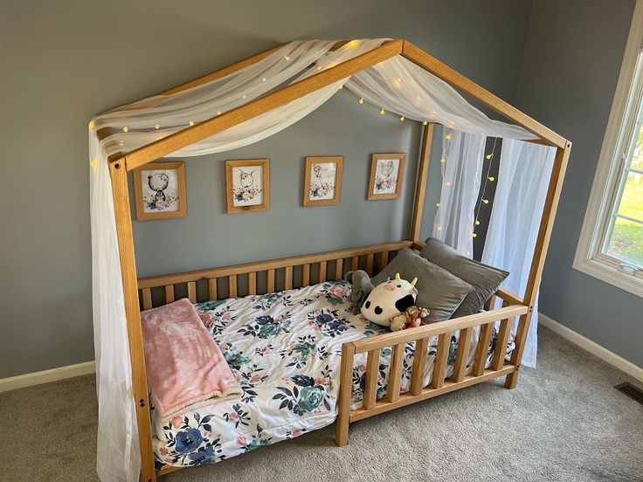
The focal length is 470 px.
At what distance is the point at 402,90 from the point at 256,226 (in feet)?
4.16

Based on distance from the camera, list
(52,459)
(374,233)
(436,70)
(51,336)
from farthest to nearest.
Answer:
(374,233) → (51,336) → (52,459) → (436,70)

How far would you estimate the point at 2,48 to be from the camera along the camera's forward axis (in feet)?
7.47

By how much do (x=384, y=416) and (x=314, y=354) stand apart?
1.83ft

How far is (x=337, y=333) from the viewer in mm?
2803

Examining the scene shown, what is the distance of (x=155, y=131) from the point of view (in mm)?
2201

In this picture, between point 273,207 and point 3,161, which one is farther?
point 273,207

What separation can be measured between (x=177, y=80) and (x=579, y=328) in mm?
3182

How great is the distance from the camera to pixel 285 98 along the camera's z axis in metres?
1.70

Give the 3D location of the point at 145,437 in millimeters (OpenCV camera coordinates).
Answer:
(-759, 850, 2047)

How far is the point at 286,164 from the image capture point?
3.06 m

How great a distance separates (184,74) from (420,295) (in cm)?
187

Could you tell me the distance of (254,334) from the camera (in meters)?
2.76

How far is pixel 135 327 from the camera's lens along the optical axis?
1.86 meters

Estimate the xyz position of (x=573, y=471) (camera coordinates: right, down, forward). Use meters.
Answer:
(1.27, 1.16, 2.38)

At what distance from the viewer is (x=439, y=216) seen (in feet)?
11.3

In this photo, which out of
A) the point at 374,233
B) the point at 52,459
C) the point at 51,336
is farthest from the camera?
the point at 374,233

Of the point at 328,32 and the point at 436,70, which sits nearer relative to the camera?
the point at 436,70

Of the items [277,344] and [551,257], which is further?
[551,257]

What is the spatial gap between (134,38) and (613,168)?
3.04 metres

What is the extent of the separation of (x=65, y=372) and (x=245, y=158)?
1.71 m

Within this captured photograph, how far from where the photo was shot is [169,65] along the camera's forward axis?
2.58 m

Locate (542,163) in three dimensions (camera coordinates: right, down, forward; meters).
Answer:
(1.30, -0.45, 2.79)
